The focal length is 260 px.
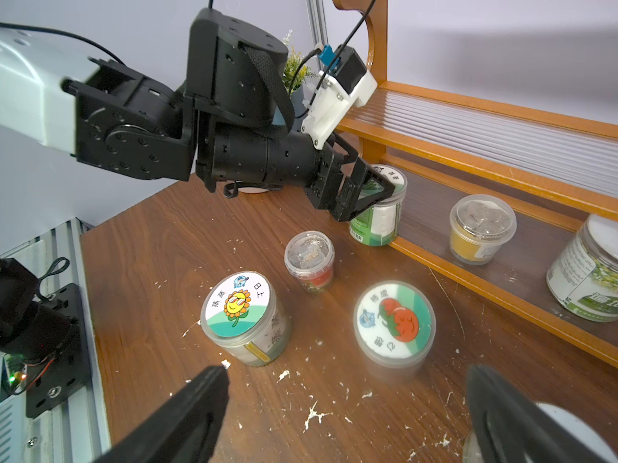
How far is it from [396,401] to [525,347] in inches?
6.71

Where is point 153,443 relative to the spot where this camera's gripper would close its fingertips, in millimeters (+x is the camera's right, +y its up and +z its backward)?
(-48, 1, 26)

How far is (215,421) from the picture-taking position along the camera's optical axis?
0.091m

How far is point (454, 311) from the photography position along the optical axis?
1.113ft

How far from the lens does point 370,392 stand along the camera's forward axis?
305 mm

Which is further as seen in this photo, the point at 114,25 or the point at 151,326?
the point at 114,25

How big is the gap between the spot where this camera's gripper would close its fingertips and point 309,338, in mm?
284

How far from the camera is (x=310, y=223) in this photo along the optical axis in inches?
19.87

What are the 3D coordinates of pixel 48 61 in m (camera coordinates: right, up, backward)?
(-0.173, 0.106, -0.192)

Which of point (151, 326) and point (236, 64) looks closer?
point (236, 64)

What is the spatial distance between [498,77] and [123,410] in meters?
0.735

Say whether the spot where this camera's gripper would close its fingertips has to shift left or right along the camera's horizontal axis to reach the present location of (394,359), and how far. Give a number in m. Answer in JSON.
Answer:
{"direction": "right", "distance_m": 0.074}

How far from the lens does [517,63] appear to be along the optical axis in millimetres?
388

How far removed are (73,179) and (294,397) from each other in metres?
0.634

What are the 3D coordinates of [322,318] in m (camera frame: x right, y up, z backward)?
(0.023, -0.119, -0.377)

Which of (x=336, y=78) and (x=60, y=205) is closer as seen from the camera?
(x=336, y=78)

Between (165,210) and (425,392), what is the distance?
0.604m

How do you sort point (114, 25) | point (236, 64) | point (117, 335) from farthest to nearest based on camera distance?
point (114, 25) > point (117, 335) > point (236, 64)

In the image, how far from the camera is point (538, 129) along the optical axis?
0.292 metres

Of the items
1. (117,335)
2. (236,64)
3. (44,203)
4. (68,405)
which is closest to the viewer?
(236,64)

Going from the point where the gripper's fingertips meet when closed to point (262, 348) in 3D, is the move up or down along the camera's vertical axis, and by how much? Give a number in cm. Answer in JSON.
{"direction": "down", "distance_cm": 8.3}

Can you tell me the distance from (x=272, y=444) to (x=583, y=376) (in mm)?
356

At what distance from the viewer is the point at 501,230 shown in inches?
12.49

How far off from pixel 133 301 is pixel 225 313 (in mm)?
255

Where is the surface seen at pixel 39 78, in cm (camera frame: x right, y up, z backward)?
(-17.5, 9.4, -18.9)

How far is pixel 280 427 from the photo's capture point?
304mm

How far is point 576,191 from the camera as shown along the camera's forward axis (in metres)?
0.227
